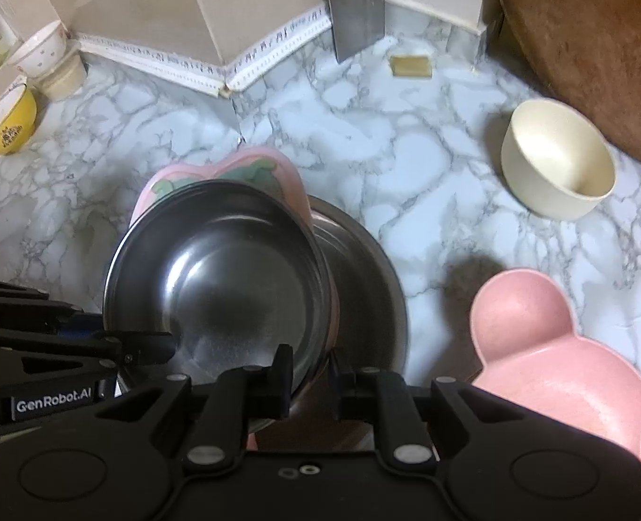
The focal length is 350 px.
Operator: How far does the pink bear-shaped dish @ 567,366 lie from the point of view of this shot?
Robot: Approx. 184 millimetres.
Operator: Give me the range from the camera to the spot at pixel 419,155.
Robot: Approx. 310 millimetres.
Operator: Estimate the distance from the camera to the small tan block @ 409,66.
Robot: Approx. 348 millimetres.
